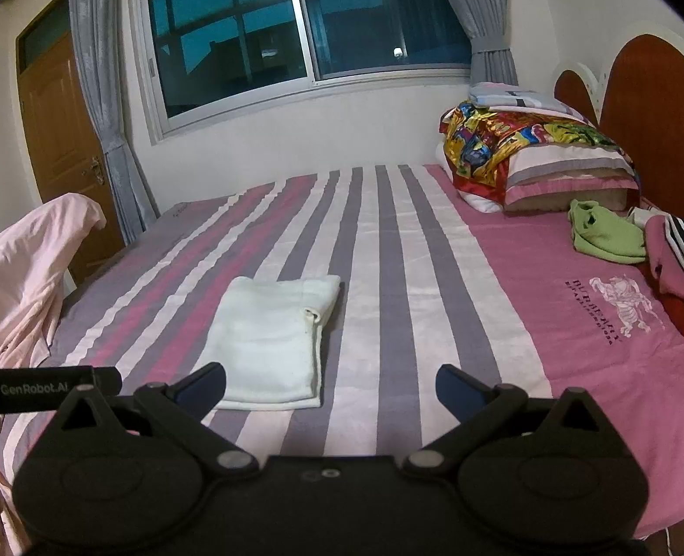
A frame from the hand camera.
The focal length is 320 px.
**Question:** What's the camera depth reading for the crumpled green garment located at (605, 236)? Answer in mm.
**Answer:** 521 mm

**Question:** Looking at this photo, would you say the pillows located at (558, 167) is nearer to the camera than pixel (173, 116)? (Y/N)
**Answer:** Y

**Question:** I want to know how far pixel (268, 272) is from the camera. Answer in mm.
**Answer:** 679 mm

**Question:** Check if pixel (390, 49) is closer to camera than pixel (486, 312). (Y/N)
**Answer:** N

